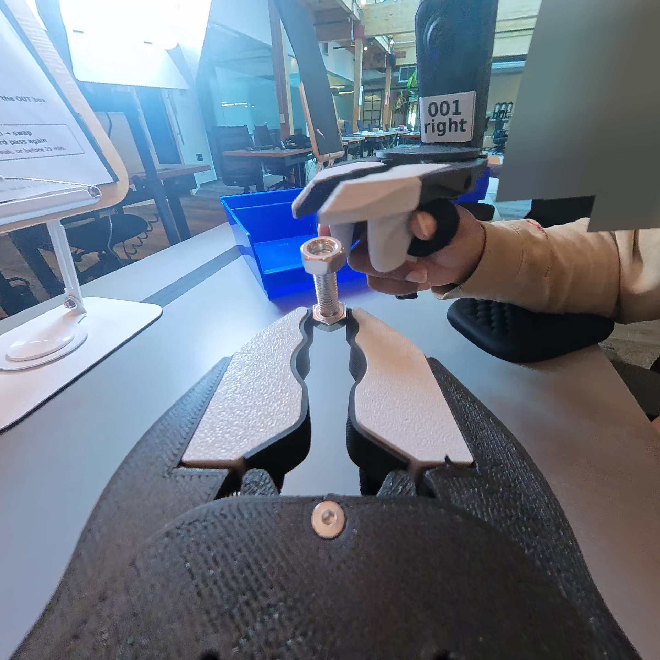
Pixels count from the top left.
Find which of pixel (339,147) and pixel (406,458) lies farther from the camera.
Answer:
I'd go with pixel (339,147).
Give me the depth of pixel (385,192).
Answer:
5.3 in from the camera.
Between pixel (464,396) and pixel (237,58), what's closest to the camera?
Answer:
It looks like pixel (464,396) is nearer.
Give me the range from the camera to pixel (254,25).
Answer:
Estimated at 194.1 in.
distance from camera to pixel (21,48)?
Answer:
Somewhere near 10.7 in.
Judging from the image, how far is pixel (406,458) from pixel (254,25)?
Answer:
292.7 in or so.
